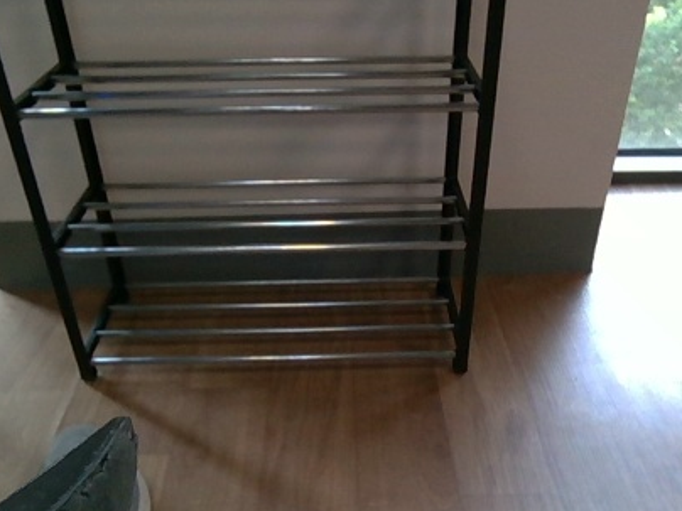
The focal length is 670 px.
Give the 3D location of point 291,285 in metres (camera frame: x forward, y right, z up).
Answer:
(1.051, -0.077, -0.048)

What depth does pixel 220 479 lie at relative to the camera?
72.3cm

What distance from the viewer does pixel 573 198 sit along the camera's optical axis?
3.302 ft

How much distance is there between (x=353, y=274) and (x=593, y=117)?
1.384ft

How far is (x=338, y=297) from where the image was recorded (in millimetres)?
1031

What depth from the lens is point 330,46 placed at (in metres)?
0.859

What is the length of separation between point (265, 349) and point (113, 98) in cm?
36.8

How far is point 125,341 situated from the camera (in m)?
0.931

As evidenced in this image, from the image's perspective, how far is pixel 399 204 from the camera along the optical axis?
1.004m

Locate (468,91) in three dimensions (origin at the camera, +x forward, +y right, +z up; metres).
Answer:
(0.800, 0.151, 0.193)

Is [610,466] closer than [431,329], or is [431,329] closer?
[610,466]

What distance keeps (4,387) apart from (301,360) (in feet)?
1.238

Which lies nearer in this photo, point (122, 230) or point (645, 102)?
point (122, 230)

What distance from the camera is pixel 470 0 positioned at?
0.812 metres

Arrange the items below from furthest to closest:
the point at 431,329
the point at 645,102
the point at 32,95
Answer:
the point at 645,102 → the point at 431,329 → the point at 32,95

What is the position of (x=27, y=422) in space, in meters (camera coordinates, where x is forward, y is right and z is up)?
(0.801, -0.374, -0.200)

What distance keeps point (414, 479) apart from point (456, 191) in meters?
0.416

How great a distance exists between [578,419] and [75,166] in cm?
76.0

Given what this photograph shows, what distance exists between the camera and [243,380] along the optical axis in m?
0.862

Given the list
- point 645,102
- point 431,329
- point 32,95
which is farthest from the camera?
point 645,102

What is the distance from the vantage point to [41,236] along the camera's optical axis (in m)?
0.755

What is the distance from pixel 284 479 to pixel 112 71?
0.540 metres
